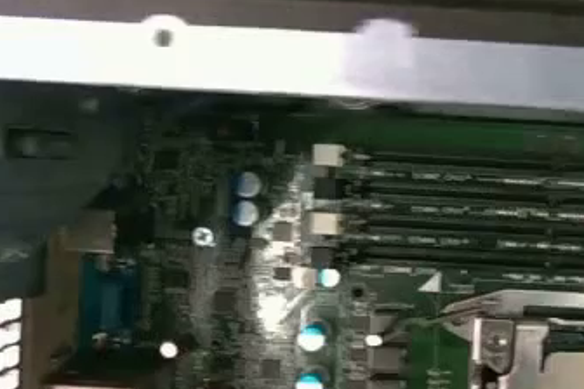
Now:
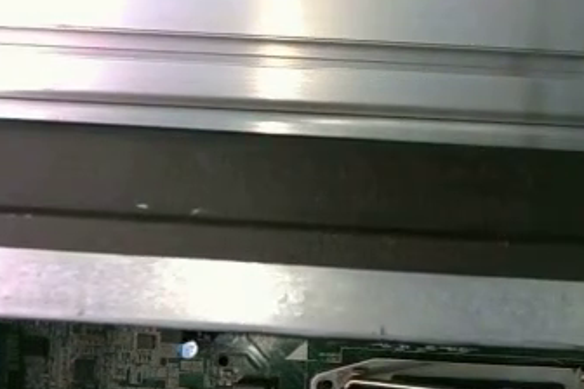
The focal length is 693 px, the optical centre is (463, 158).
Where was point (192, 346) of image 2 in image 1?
[330, 274]
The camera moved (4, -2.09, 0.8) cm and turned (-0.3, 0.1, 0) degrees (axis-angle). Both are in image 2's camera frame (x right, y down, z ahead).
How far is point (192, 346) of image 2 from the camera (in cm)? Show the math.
In image 1: (330, 274)
Lens distortion: small
Corrected for the turn = (330, 274) rotated by (0.3, -0.1, 0) degrees = (329, 270)
Shift in x = 329 - 192 = 137 px
Pixels from centre = 329 - 463 = -134 px
Depth = (focal length * move right - pixels from centre * move ahead) / shift = (693 * 4 - (-134) * 0.8) / 137 = (2772 - (-107.2)) / 137 = 2879.2 / 137 = 21.0 cm
